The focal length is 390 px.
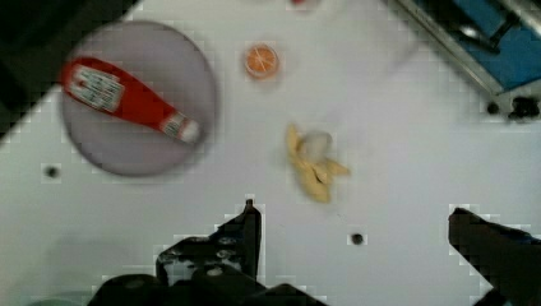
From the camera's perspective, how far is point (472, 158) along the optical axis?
0.636 meters

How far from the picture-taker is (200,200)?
61.0cm

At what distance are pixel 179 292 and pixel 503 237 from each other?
10.6cm

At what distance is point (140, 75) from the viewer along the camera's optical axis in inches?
23.06

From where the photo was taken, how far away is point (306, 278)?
617 mm

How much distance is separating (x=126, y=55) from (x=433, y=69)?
473 millimetres

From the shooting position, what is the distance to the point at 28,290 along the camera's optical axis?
597 millimetres

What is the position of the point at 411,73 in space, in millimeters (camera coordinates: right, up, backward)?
(213, 122, -627)

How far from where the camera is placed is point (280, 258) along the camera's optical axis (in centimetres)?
61.7

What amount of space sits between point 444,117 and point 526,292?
556 mm

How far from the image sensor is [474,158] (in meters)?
0.636

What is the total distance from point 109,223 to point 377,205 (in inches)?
16.40

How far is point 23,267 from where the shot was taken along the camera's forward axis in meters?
0.596

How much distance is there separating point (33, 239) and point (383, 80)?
59.0 centimetres

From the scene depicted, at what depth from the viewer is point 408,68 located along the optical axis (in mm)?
627

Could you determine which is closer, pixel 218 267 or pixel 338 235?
pixel 218 267

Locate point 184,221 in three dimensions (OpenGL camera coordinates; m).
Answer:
(-0.143, -0.110, -0.610)

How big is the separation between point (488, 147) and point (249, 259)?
0.626 metres

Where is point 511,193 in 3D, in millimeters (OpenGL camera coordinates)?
(378, -70, -640)

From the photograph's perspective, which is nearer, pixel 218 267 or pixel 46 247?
pixel 218 267
